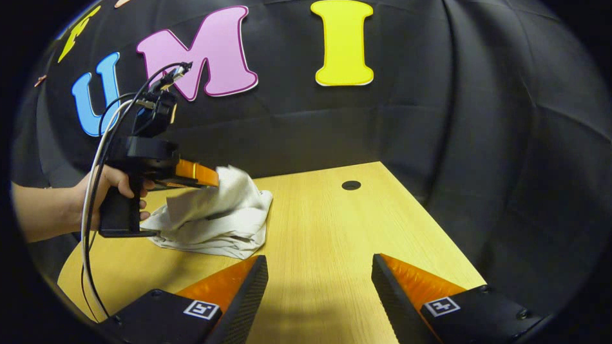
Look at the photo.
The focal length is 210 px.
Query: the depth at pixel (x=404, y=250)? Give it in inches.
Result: Depth: 12.3 inches.
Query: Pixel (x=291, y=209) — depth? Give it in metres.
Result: Estimated at 0.504 metres.
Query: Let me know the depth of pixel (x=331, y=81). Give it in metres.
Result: Pixel (x=331, y=81) sits about 0.511 metres away.
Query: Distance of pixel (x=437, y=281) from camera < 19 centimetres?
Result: Yes
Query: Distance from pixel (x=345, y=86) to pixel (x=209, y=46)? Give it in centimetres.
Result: 40.7 centimetres
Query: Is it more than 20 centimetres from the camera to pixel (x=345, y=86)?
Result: Yes
